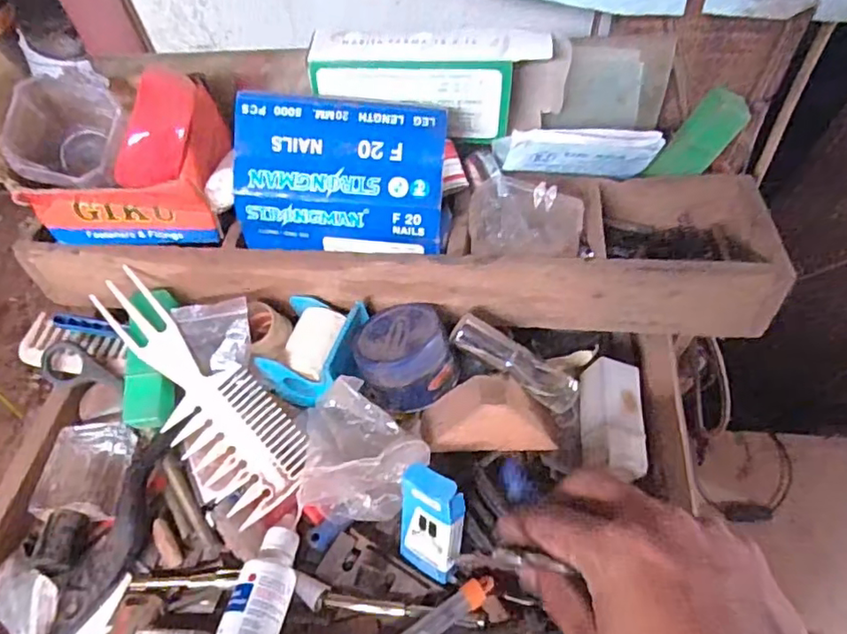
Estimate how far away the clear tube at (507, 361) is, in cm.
39.1
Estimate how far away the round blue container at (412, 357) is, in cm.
40.6
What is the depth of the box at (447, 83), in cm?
38.7
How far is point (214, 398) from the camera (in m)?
0.388
